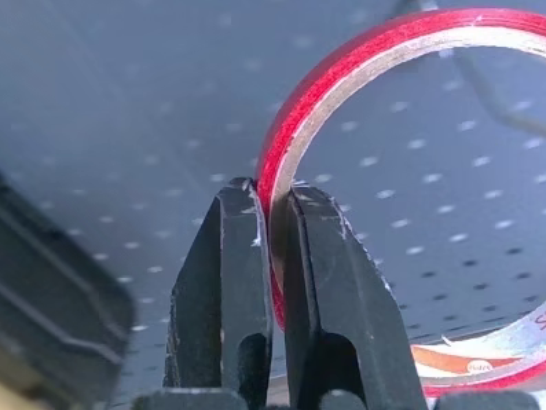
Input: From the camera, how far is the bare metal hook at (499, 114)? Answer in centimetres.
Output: The depth is 26.5cm.
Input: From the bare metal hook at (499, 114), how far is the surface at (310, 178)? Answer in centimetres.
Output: They're about 9.5cm apart.
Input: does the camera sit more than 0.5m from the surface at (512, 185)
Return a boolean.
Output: false
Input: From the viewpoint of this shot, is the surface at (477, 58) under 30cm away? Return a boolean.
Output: true
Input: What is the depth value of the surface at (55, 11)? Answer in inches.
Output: Somewhere near 8.8in.
